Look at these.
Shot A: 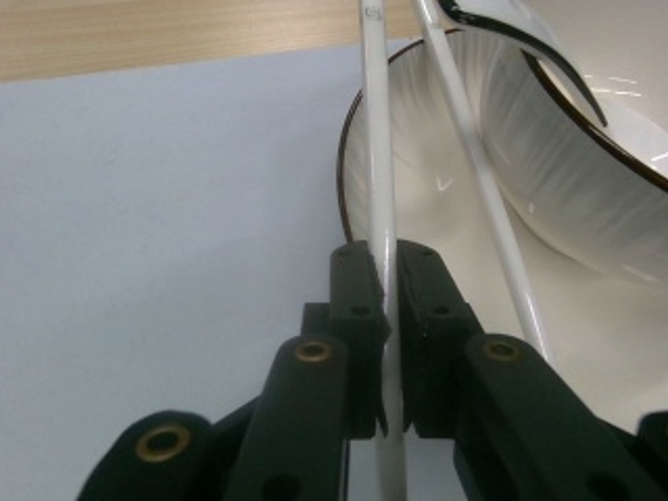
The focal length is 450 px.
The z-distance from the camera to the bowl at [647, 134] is 171 mm.
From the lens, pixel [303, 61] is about 207 mm away.
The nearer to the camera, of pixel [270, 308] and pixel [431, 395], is pixel [431, 395].
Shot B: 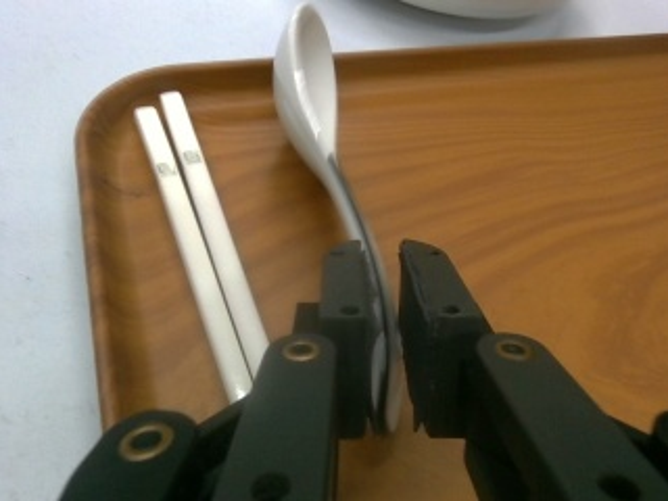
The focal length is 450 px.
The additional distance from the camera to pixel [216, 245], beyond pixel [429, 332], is 52 mm.
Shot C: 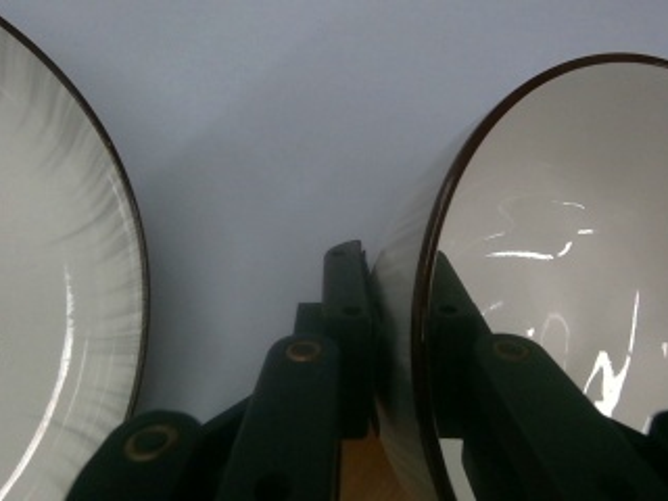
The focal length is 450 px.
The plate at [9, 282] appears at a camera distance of 115 mm.
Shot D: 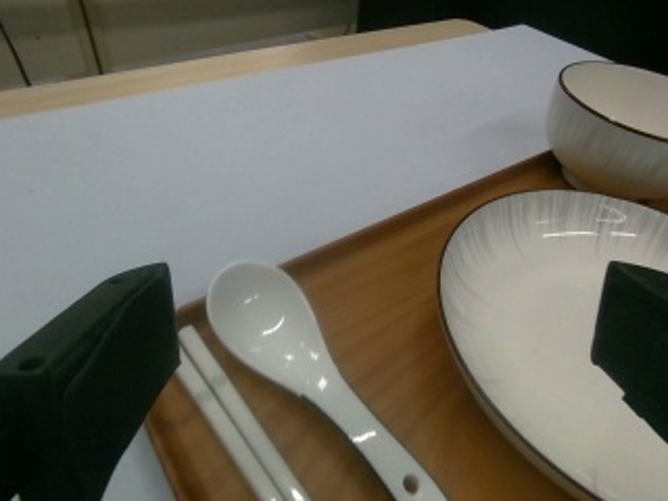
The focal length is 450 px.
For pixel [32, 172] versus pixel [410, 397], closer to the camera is pixel [410, 397].
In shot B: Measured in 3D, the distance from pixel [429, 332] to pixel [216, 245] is 72 mm.
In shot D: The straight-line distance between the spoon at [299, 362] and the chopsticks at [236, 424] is 33 mm.
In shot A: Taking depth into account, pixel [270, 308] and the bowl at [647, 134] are 156 mm apart.
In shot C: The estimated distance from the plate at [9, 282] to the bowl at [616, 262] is 156 mm.
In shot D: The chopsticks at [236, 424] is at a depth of 171 mm.
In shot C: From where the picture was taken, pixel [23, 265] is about 117 mm away.
